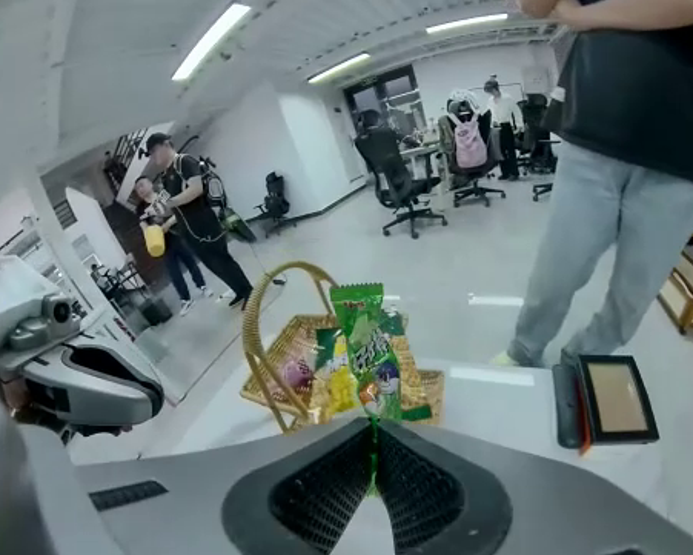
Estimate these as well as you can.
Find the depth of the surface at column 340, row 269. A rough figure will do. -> Maybe 81 inches.
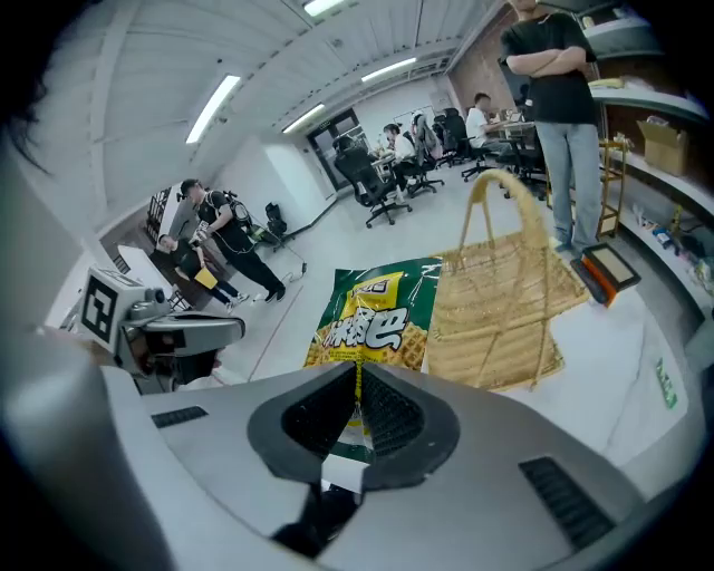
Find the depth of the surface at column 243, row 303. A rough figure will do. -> Maybe 93 inches.
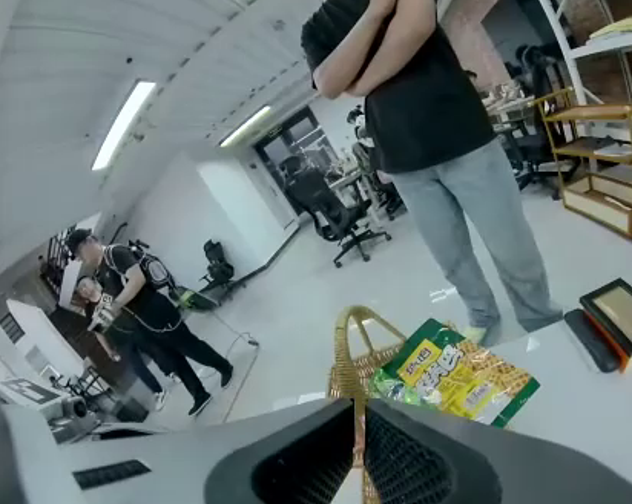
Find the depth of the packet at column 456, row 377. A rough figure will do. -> Maybe 7 inches.
